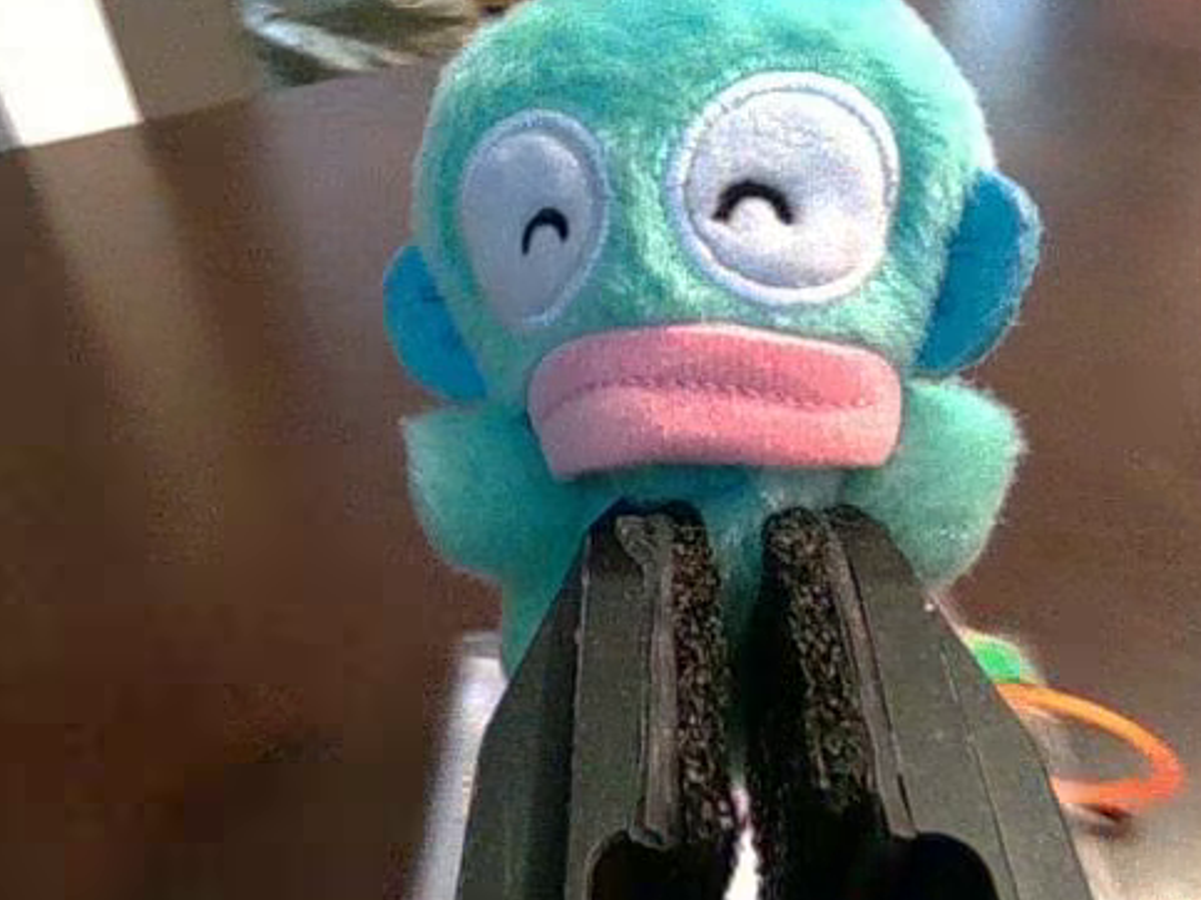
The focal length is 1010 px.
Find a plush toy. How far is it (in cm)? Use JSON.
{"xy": [717, 225], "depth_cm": 9.8}
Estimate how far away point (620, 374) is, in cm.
9.7
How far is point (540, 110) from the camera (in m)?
0.103
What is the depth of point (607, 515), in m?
0.095
